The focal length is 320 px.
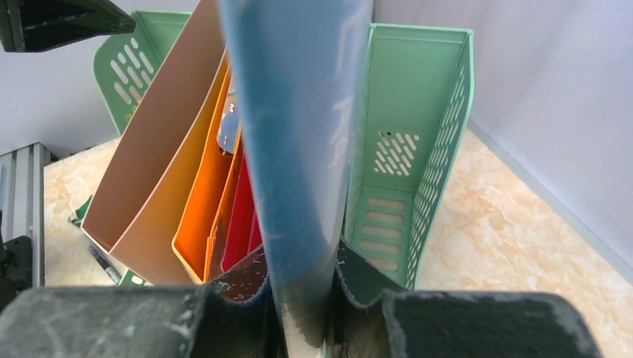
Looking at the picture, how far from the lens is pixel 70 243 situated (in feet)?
1.62

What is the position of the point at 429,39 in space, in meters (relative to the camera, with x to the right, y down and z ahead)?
(0.097, -0.122, 0.277)

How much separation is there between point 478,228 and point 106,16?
48.4cm

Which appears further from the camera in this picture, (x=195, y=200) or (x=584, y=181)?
(x=584, y=181)

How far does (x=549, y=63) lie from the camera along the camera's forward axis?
1.376 ft

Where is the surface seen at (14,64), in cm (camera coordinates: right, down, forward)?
(-47.5, -18.4, 50.3)

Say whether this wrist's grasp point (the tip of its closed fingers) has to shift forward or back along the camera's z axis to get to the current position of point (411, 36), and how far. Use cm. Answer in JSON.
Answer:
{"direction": "forward", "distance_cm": 12.9}

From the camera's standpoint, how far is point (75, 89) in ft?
1.87

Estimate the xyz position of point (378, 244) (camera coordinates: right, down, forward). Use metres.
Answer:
(0.086, 0.088, 0.452)

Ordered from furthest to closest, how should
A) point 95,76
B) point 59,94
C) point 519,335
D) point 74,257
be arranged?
point 59,94, point 74,257, point 95,76, point 519,335

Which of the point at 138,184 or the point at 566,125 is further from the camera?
the point at 566,125

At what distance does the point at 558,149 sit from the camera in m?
0.46

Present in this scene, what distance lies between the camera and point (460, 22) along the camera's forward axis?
20.67 inches

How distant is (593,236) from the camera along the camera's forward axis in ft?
1.46

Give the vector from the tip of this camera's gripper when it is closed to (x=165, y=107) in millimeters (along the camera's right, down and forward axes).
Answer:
(-90, -66, 51)

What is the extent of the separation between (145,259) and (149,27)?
10.94 inches

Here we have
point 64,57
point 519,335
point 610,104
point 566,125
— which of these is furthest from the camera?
point 64,57

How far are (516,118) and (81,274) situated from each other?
27.42 inches

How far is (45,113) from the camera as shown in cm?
58.0

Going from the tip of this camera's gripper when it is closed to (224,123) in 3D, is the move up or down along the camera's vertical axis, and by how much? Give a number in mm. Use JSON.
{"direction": "up", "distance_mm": 50}

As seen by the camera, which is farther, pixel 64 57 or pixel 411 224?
pixel 64 57

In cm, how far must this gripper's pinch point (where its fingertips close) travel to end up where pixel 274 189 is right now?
9.4

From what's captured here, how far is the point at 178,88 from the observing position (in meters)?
0.21

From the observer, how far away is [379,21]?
2.373 ft

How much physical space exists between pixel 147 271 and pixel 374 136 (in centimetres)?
30.1

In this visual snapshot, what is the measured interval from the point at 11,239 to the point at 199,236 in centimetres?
55.3

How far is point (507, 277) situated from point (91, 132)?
2.541ft
